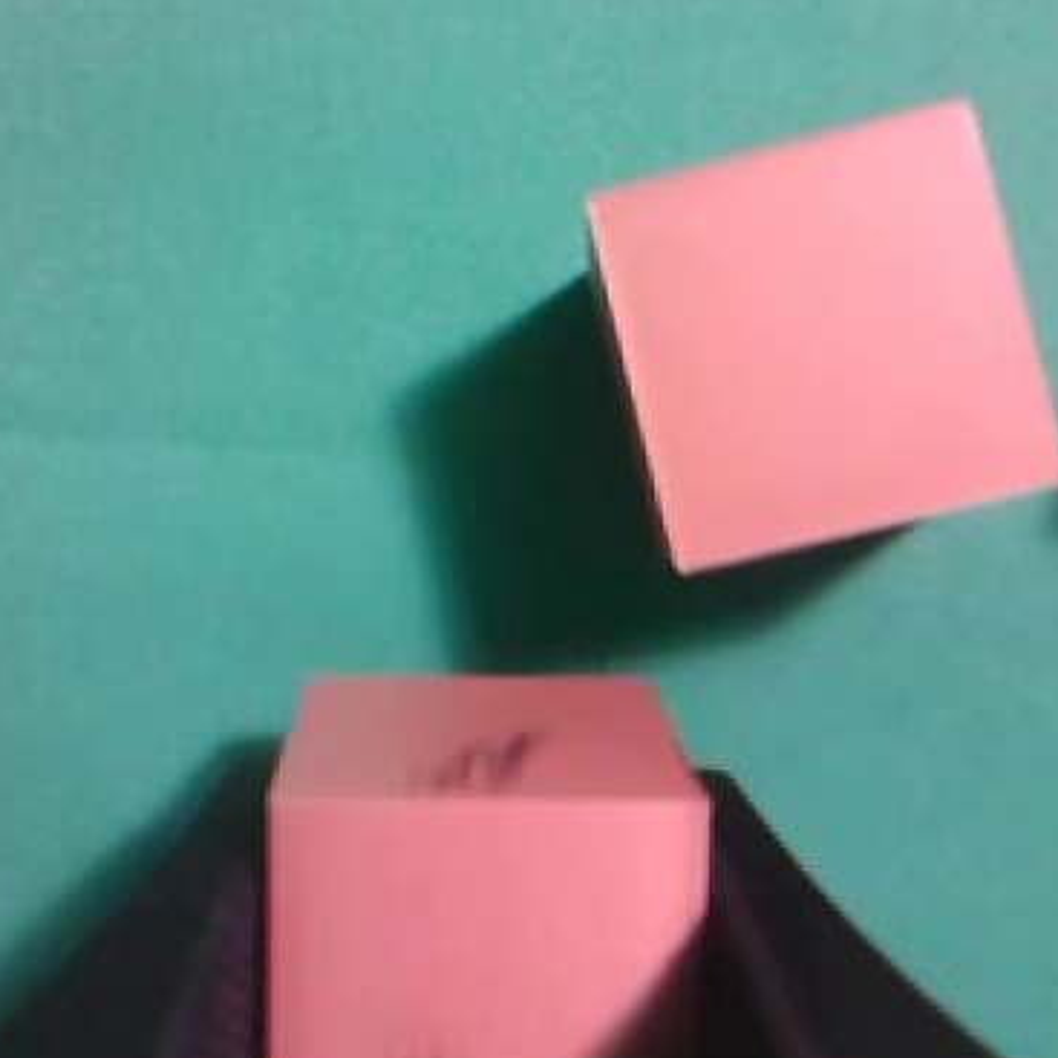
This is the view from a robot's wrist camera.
depth at the cube at 811,298	11.1 cm
width of the cube at 811,298 in scene	3.1 cm
